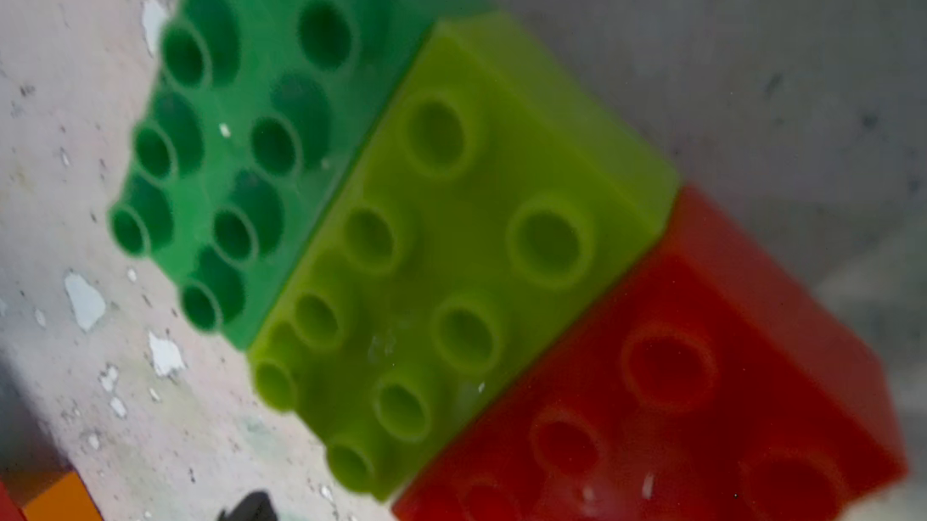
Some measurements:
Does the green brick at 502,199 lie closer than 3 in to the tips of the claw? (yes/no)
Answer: yes
